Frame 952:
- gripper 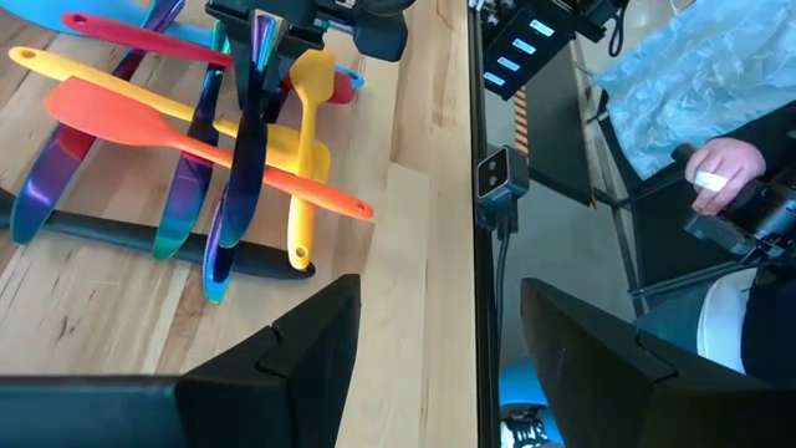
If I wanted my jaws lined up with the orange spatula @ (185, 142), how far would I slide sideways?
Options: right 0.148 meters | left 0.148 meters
left 0.148 meters
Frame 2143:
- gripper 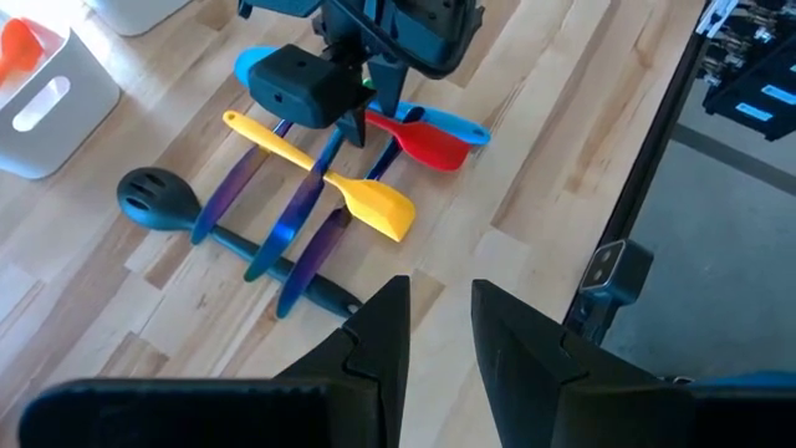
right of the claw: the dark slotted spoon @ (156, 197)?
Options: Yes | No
No
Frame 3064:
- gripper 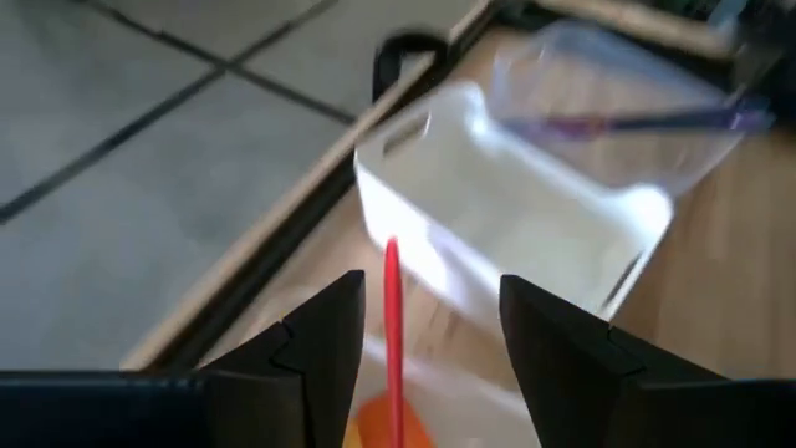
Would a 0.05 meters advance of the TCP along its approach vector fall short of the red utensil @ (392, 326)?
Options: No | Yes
Yes
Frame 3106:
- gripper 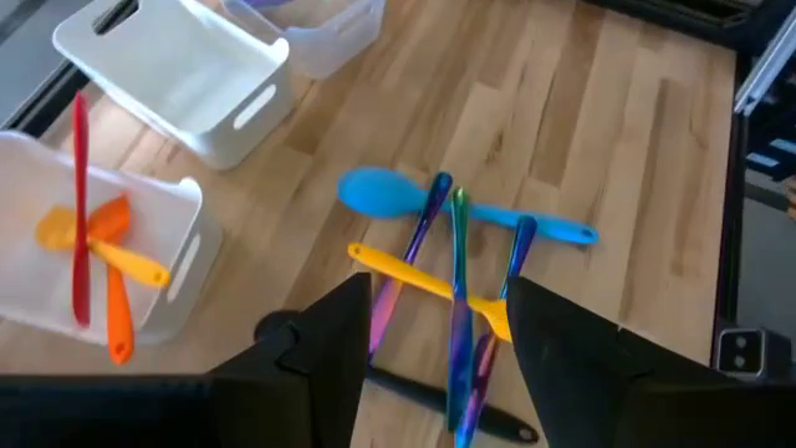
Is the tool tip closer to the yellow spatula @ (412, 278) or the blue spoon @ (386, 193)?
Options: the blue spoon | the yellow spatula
the yellow spatula
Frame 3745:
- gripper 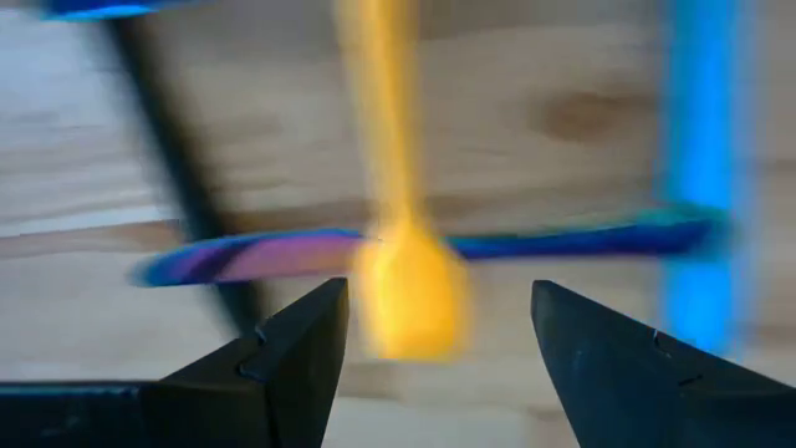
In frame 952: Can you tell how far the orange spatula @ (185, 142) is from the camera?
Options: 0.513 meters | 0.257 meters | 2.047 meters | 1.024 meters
0.257 meters
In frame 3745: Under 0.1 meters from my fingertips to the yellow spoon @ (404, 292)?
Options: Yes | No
Yes
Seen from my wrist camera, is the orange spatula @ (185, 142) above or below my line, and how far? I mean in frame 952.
up 0.019 meters
